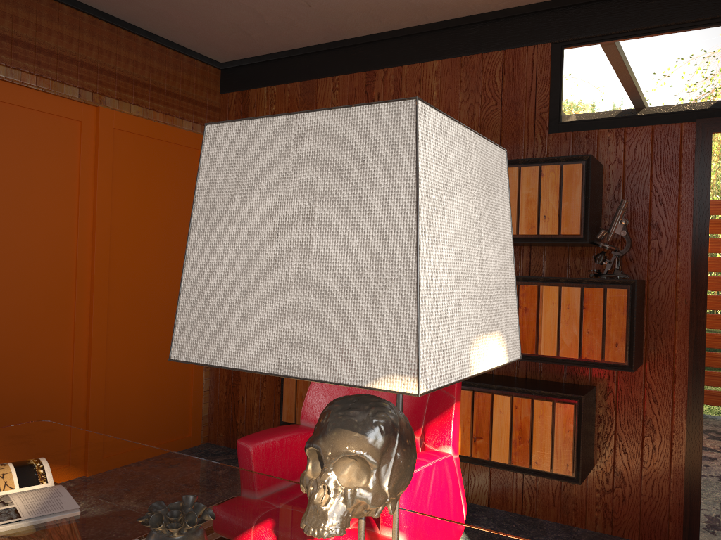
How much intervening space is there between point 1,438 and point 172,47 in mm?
2673

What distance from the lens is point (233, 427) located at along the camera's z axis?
413 cm

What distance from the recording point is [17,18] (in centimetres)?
304

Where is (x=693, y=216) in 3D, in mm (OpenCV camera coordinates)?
(1478, -236, 2774)

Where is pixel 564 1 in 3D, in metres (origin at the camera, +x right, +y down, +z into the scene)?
(1.00, -1.32, 3.06)

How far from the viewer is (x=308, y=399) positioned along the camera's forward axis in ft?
7.50

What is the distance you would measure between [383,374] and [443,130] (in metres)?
0.25

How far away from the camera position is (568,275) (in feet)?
10.0

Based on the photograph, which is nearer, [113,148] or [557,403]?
[557,403]

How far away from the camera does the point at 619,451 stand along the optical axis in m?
2.92

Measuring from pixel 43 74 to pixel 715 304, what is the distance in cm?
548

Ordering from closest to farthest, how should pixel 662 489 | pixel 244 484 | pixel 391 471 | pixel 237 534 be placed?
pixel 391 471 → pixel 237 534 → pixel 244 484 → pixel 662 489

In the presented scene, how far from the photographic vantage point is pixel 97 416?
350 cm

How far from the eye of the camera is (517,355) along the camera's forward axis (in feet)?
2.67

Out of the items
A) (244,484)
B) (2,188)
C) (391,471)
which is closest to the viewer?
(391,471)

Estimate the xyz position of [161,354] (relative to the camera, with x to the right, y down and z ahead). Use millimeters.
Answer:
(-1242, 530, 3898)

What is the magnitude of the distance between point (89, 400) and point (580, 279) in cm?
265

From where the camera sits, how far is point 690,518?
2759 millimetres

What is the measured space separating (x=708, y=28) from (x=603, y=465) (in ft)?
6.73

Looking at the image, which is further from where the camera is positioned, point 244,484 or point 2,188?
point 2,188

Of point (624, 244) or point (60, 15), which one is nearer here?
point (624, 244)

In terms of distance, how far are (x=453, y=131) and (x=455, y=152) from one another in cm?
2

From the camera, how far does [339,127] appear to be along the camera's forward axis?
627 millimetres
